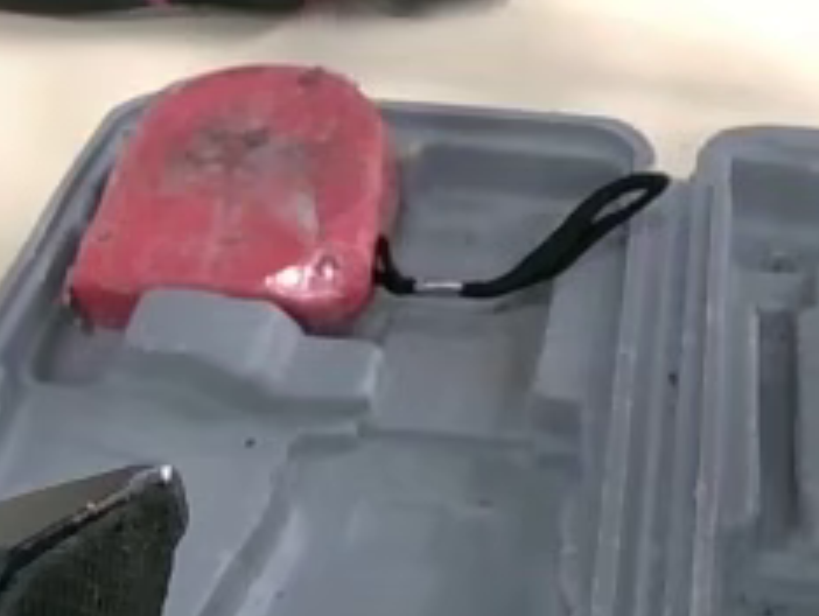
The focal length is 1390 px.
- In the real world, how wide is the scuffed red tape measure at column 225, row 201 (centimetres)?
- 6 cm
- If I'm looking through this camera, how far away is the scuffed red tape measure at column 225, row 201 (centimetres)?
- 27 cm
